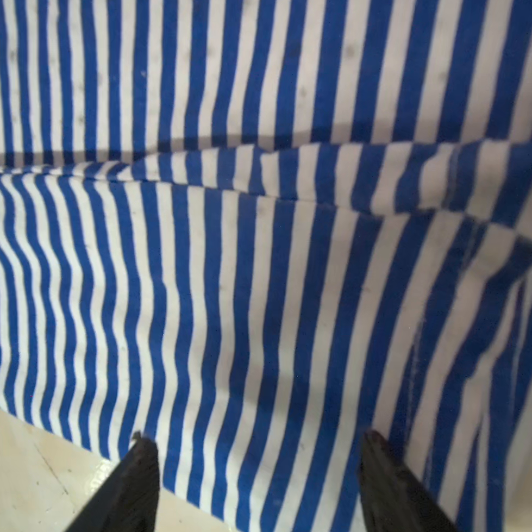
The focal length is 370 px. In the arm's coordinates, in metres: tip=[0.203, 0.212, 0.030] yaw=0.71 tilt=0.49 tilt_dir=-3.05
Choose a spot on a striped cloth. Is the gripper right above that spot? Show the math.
Striped cloth: at (204, 191)
Spot straight below the gripper: (278, 415)
Offset right in the image ~ -0.020 m
Offset up in the image ~ 0.063 m
Image right, in the arm's axes = (cos(yaw), sin(yaw)) = (cos(0.71), sin(0.71)) = (0.758, 0.652)
Image up, in the arm's axes = (-sin(yaw), cos(yaw)) = (-0.652, 0.758)
Move = offset right * image right + offset up * image up = -0.020 * (0.758, 0.652) + 0.063 * (-0.652, 0.758) = (-0.056, 0.035) m
New position = tip + move = (0.203, 0.212) + (-0.056, 0.035) = (0.147, 0.247) m
Length of the move = sqrt((-0.056)**2 + 0.035**2) = 0.066 m
Lined up (within 0.02 m)? 0.066 >= 0.02, so no
